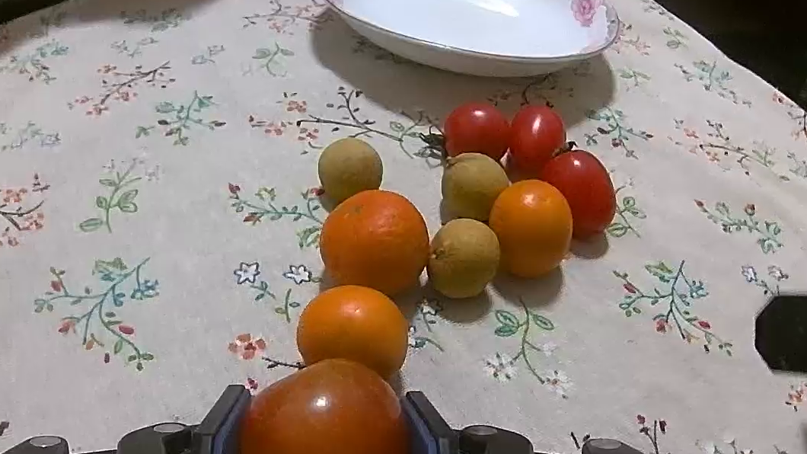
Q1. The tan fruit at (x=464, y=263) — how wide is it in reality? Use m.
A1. 0.024 metres

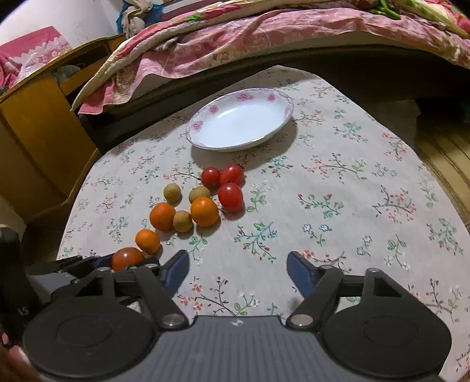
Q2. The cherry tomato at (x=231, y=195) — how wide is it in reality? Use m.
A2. 0.029 metres

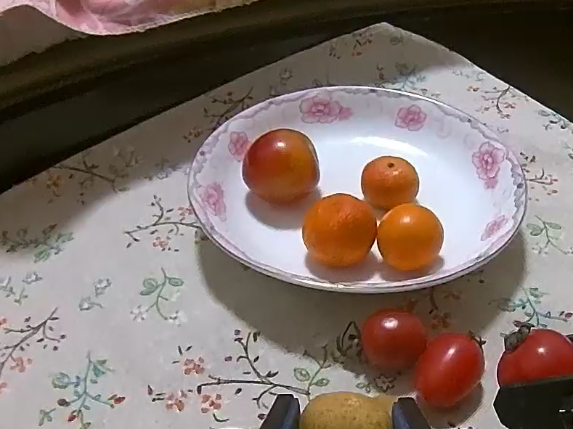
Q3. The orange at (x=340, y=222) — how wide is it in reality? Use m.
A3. 0.035 metres

